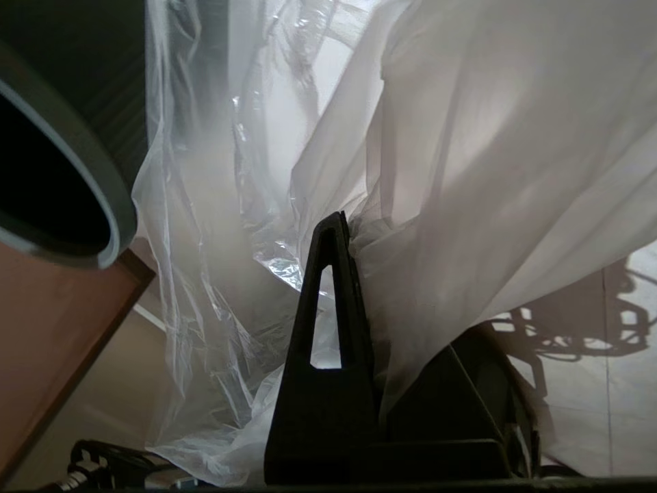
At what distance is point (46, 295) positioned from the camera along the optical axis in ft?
2.810

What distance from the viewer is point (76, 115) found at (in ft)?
0.958

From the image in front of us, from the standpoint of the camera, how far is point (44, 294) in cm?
85.4

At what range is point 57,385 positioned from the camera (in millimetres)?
871

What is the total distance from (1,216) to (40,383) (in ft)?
1.780

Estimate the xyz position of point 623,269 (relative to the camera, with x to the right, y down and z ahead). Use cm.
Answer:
(36.7, 2.9, 56.2)

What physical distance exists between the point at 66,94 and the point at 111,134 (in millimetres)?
36

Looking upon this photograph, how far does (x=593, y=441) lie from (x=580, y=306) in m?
0.452

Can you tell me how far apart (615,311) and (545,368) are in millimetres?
207

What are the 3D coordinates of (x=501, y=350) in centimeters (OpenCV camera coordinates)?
(30.3, 18.4, 79.0)

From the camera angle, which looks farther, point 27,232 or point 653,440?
point 653,440

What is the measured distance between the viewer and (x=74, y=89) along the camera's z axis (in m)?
0.293

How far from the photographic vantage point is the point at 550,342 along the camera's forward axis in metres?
0.726

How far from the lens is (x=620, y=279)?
1.897ft

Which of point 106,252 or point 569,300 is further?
point 569,300

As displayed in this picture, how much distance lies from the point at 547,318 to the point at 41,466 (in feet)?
3.144

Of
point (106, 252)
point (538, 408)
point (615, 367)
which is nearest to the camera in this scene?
point (106, 252)

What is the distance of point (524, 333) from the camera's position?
73.5 centimetres

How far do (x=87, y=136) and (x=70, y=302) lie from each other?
0.726m

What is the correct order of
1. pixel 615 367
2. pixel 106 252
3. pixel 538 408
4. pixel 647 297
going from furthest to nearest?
1. pixel 538 408
2. pixel 615 367
3. pixel 647 297
4. pixel 106 252

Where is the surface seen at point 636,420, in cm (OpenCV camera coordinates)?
(55.1, 31.3, 80.5)

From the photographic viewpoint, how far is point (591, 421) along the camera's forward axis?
857 mm

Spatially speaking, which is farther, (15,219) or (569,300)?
(569,300)
